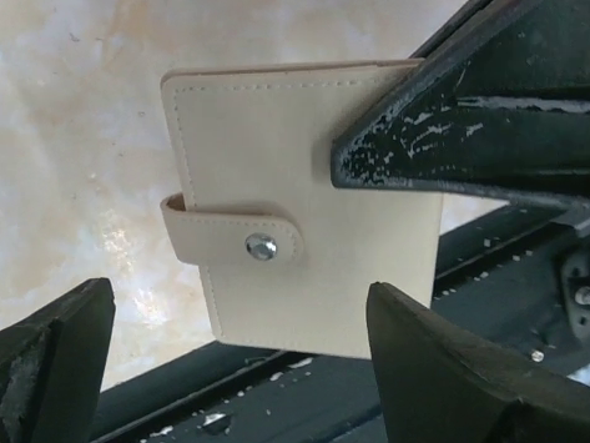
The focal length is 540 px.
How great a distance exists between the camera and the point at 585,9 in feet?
0.394

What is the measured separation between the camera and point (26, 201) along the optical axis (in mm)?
251

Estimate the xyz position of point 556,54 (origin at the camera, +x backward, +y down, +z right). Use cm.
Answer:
(-12.5, -3.7, 5.7)

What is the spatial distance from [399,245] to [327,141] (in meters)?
0.039

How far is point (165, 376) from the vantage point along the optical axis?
306mm

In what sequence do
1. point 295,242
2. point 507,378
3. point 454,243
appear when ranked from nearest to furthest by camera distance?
1. point 507,378
2. point 295,242
3. point 454,243

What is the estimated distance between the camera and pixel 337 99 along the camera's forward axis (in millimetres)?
142

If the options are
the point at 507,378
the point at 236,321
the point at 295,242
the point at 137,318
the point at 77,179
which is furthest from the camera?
the point at 137,318

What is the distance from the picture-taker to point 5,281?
0.843ft

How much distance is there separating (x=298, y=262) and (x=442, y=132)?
0.059m

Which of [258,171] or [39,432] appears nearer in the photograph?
[39,432]

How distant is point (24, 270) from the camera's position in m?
0.259

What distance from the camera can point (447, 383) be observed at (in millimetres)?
94

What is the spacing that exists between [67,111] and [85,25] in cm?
4.1

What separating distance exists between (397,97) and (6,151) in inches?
7.61

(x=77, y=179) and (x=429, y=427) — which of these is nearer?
(x=429, y=427)

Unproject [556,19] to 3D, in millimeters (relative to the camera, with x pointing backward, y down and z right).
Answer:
(-122, -43, 56)

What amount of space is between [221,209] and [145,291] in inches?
5.54

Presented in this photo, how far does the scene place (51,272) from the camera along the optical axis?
265 mm

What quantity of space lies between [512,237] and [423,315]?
0.938 feet

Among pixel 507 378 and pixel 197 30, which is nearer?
pixel 507 378

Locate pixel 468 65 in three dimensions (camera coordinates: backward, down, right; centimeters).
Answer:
(-12.9, -3.6, 3.9)

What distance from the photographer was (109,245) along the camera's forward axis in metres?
0.272
